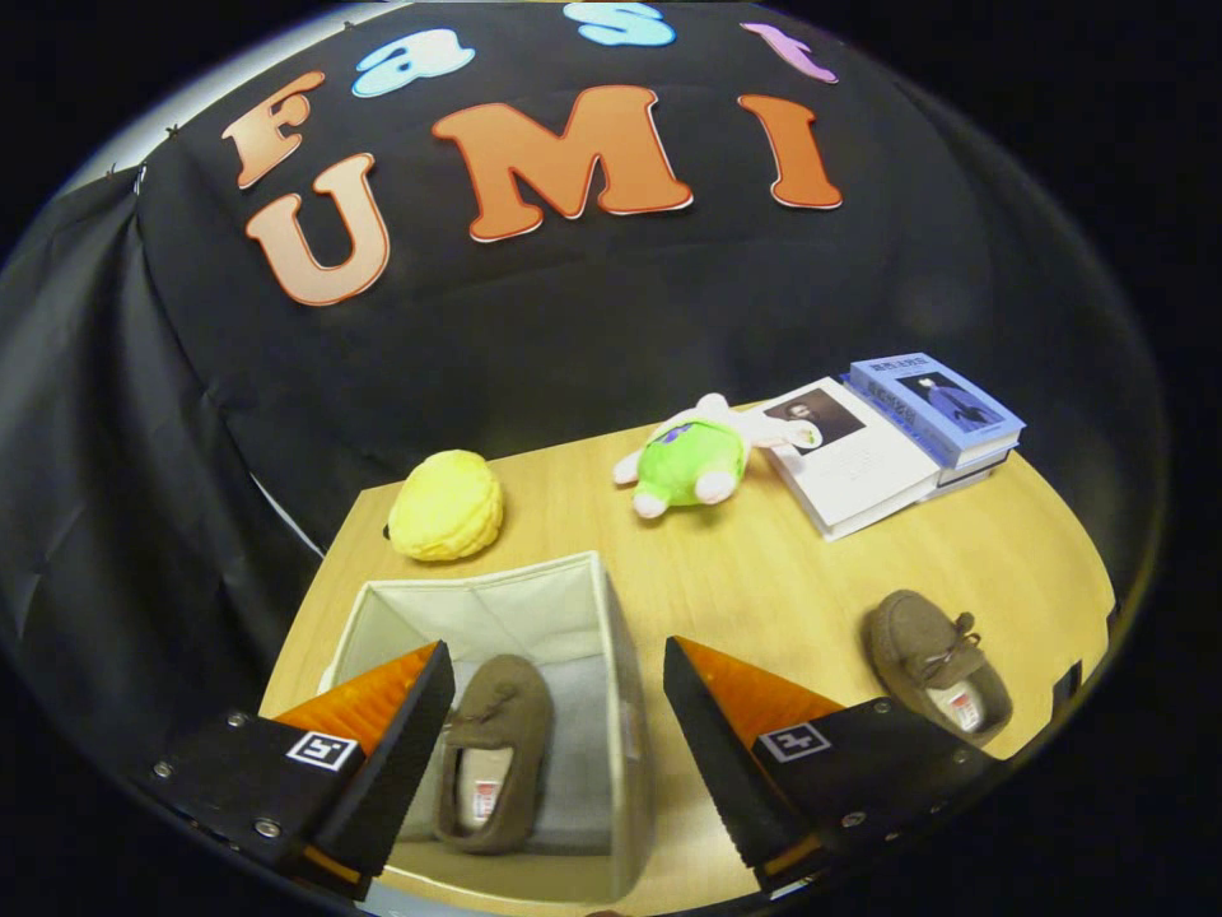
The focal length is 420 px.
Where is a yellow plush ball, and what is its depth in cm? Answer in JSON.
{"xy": [447, 507], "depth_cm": 48.8}
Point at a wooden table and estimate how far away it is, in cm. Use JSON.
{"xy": [749, 575], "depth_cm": 39.0}
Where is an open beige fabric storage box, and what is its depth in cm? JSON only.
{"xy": [495, 595], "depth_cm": 29.0}
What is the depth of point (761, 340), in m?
0.655
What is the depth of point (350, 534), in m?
0.657
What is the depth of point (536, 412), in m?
0.760
